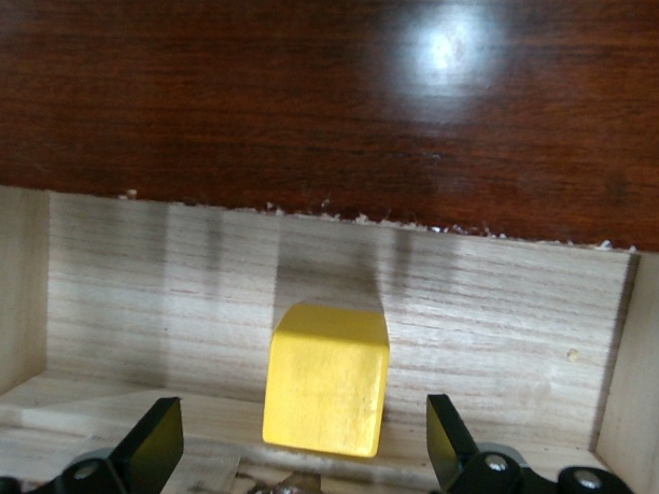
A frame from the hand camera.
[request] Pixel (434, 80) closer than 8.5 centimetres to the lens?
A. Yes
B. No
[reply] B. No
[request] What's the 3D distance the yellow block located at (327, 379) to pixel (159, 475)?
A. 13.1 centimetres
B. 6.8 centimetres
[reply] B. 6.8 centimetres
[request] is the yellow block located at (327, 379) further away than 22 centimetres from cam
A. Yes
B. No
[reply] B. No
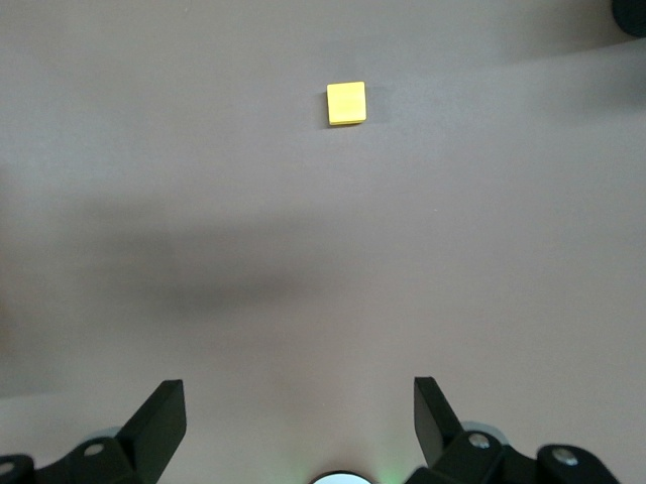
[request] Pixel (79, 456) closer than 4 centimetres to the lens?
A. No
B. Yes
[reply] A. No
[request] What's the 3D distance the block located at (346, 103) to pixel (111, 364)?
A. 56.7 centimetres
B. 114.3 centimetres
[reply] A. 56.7 centimetres
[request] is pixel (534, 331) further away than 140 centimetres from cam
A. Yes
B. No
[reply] B. No
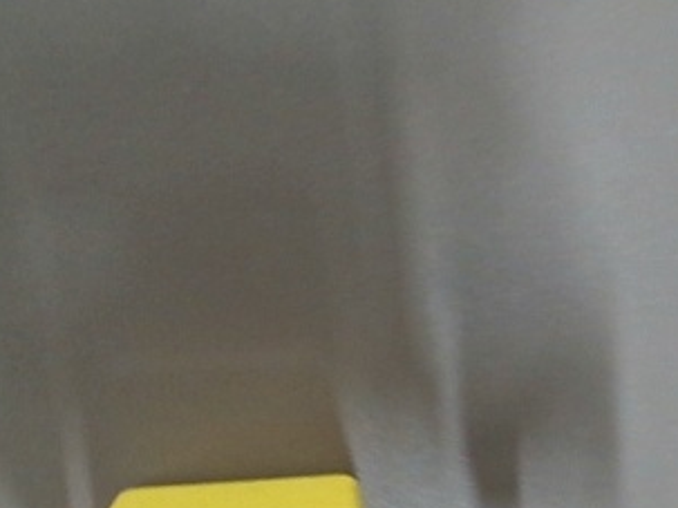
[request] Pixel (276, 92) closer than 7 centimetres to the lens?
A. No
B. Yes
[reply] A. No
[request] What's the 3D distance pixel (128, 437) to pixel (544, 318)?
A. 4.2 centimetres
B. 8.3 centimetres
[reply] B. 8.3 centimetres
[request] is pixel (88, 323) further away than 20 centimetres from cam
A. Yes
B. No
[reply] B. No
